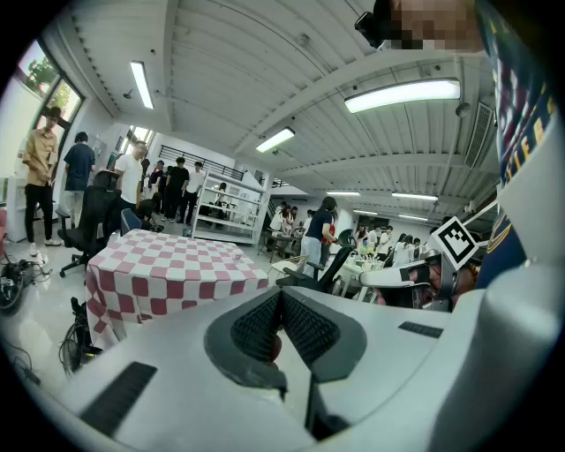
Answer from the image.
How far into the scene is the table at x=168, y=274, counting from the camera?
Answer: 404 mm
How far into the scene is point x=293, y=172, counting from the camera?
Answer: 4304 mm
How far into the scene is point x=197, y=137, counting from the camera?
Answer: 2965 mm
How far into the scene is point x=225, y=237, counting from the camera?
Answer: 3947 mm
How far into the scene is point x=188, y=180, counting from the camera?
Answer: 3109 mm
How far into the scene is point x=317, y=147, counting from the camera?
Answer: 2762 mm
